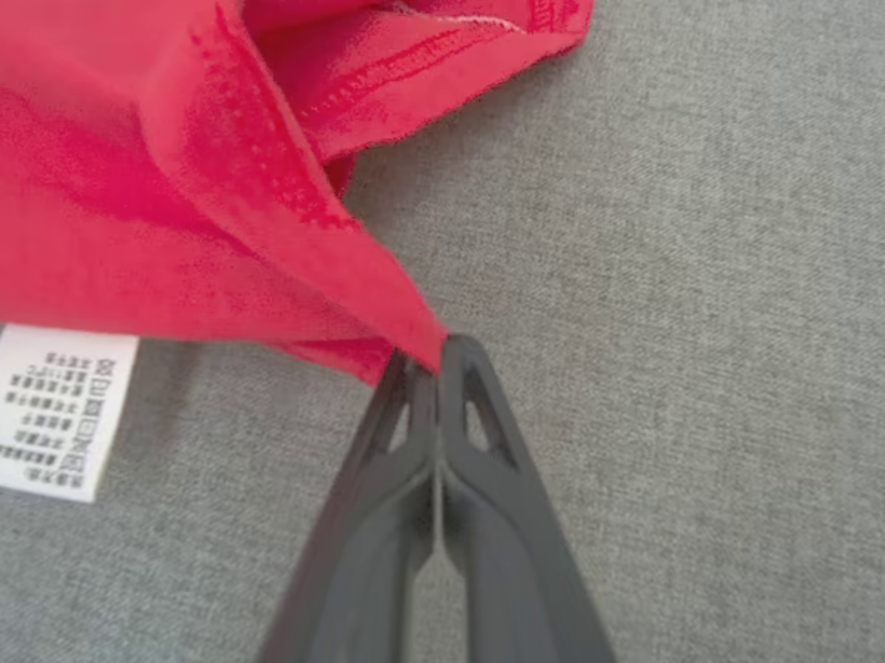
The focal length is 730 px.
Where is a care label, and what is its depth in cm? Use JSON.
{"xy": [31, 439], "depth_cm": 13.3}
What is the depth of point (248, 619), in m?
0.126
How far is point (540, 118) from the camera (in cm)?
16.4
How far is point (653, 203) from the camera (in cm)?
15.5
